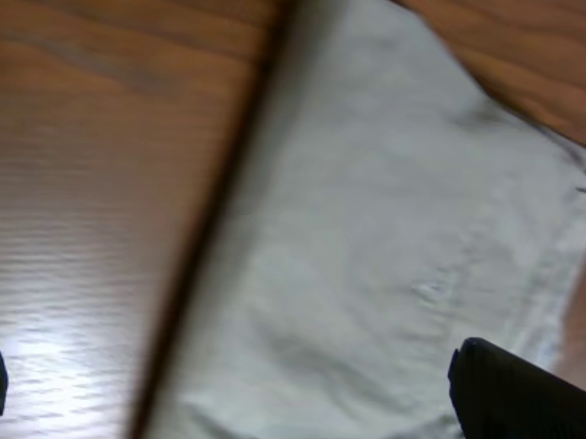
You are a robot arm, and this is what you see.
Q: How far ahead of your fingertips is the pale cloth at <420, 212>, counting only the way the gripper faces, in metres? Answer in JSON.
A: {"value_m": 0.157}
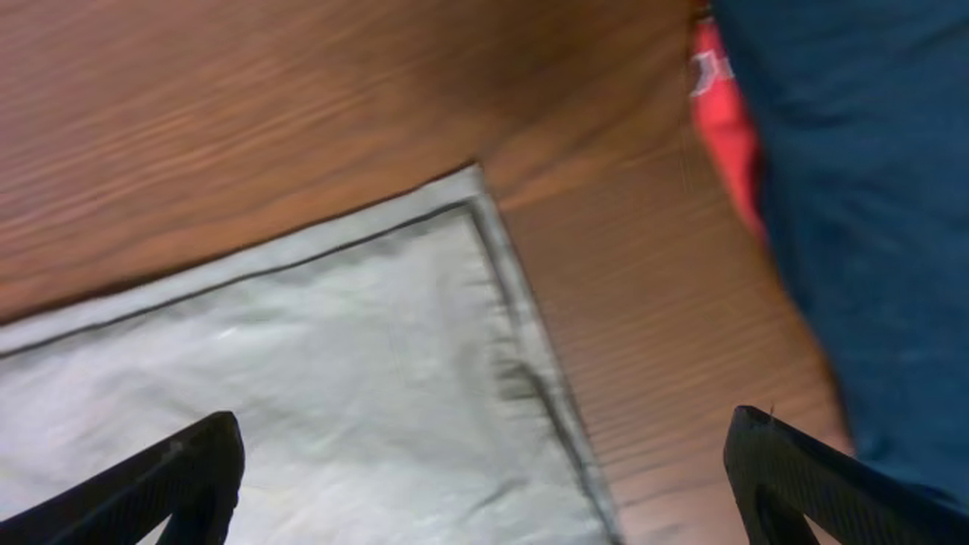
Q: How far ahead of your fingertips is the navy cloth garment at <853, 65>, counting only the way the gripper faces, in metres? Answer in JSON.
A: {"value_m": 0.148}
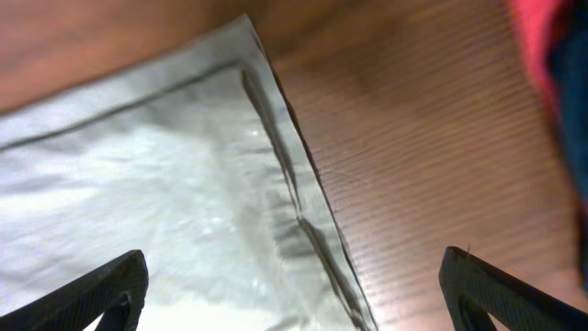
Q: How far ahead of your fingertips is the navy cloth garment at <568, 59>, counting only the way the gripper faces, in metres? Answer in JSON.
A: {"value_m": 0.058}
